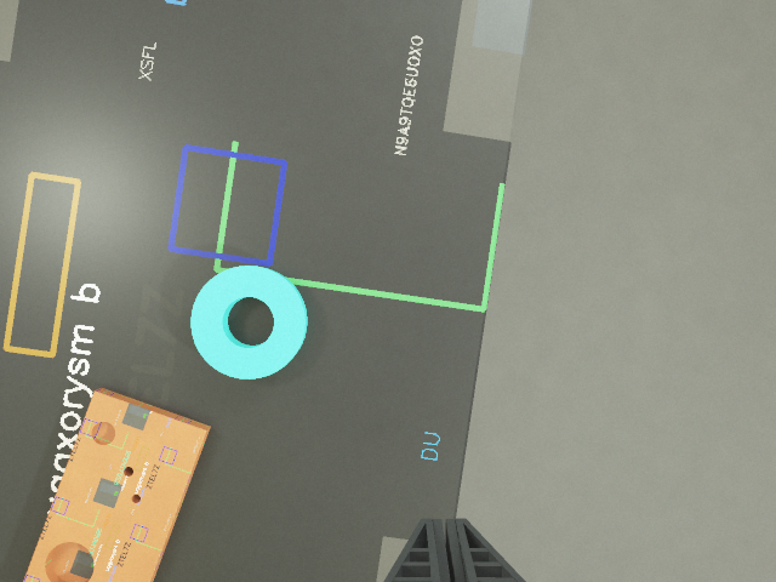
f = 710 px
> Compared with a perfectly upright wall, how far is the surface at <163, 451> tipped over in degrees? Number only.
90
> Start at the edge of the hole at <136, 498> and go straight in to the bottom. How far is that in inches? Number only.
0.3
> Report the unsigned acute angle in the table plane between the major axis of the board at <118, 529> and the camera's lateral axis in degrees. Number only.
70
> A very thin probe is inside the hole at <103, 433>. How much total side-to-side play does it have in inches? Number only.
0.6
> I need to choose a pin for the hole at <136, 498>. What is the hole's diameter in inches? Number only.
0.2
